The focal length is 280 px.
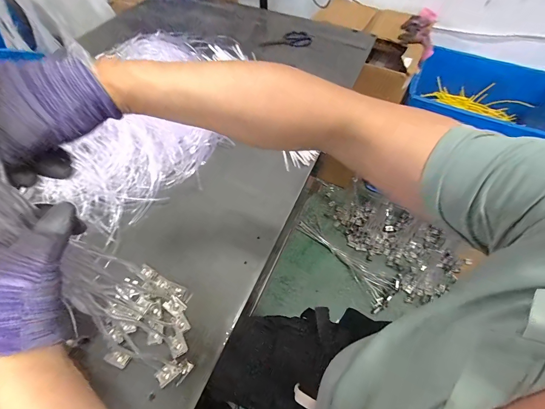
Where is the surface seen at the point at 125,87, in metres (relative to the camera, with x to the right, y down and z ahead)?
(-0.113, -0.090, 0.217)

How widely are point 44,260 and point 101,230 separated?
0.406 metres

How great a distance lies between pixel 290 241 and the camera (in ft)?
4.515

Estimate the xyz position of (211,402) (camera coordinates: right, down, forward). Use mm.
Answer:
(-117, 382, 543)

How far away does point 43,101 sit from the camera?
0.641 feet

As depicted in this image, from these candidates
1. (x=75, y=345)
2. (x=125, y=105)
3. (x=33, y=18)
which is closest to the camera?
(x=125, y=105)

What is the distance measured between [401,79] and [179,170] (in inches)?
33.44

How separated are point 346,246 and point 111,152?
109.3 cm

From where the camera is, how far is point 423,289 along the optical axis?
1278 millimetres

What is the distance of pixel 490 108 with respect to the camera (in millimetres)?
1325

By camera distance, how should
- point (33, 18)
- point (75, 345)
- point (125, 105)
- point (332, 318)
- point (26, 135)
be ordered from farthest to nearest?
point (33, 18) → point (332, 318) → point (75, 345) → point (125, 105) → point (26, 135)

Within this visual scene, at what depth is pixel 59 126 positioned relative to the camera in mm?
206

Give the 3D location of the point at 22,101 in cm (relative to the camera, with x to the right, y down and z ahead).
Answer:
(-16.8, -6.9, 18.9)

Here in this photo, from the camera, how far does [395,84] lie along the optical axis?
102.9 centimetres

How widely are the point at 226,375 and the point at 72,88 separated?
0.572 meters

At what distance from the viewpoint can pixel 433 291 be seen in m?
1.269

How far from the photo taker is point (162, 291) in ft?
1.685

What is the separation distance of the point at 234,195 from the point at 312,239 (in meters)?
0.815

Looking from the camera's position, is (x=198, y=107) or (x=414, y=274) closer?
(x=198, y=107)

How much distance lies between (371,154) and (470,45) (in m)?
1.456

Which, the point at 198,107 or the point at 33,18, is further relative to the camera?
the point at 33,18

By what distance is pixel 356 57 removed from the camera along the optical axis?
106.1 cm

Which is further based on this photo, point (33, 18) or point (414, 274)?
point (33, 18)
